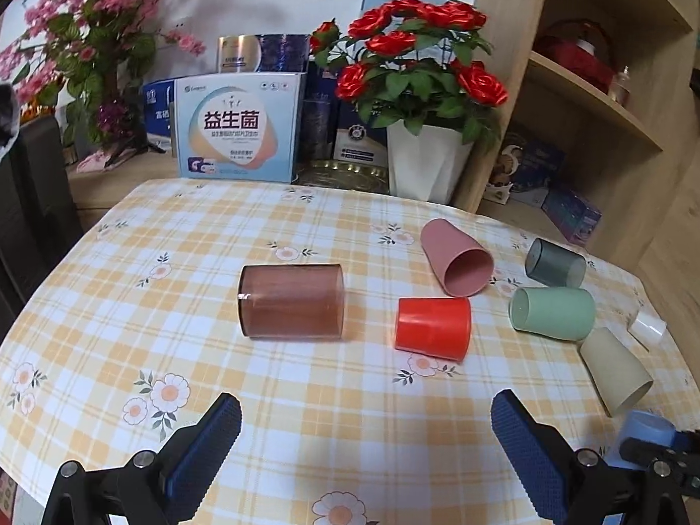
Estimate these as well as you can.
the light blue box at column 236, row 122 depth (mm): 506
the brown translucent cup at column 289, row 302_width (mm): 91
the red cup at column 432, row 327 physical width (mm): 69
which farther the flower pot at column 426, row 163 vs the red cup at column 432, row 327: flower pot
